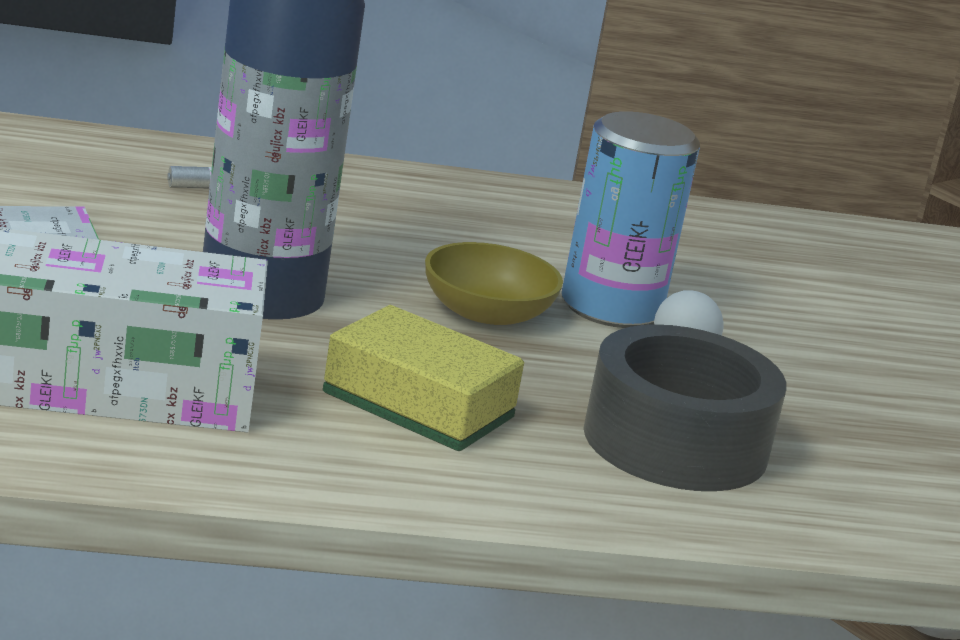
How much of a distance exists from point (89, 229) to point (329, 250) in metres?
0.156

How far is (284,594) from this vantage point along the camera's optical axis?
240.0 centimetres

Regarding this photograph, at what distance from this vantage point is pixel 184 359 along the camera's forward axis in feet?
3.273

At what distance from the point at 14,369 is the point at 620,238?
1.258ft

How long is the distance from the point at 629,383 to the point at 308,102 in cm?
24.2

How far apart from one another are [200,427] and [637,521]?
0.761ft

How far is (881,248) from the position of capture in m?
1.416

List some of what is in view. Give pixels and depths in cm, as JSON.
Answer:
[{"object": "can", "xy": [629, 218], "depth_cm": 118.0}]

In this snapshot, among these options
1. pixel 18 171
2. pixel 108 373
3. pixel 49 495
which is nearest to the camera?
pixel 49 495

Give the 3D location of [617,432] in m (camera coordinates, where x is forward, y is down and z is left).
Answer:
(1.044, 0.060, -0.074)

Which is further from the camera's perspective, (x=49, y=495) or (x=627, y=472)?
(x=627, y=472)

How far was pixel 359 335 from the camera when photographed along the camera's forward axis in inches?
41.77

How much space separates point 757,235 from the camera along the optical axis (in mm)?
1400

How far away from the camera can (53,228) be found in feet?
3.910

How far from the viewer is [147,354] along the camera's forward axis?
3.264 feet

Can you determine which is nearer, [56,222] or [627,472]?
[627,472]

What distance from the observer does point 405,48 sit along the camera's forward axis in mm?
4517

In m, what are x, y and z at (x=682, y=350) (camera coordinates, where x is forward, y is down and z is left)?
(1.103, 0.017, -0.115)
